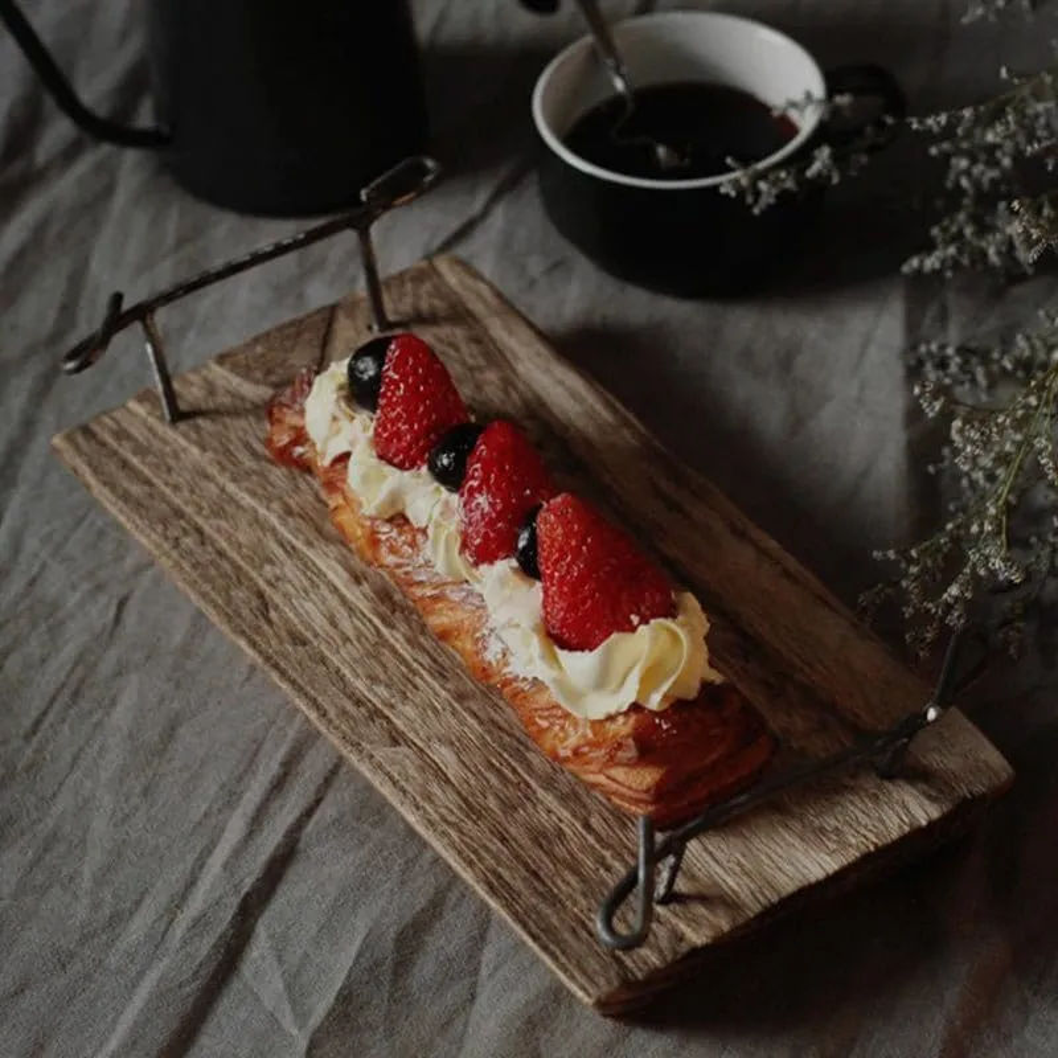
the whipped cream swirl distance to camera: 772 mm
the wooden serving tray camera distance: 778 mm
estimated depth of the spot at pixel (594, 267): 948 mm
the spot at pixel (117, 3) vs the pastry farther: The spot at pixel (117, 3)
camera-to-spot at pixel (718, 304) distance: 929 mm
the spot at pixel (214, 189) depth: 958 mm
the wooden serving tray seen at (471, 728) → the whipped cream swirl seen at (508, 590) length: 42 mm
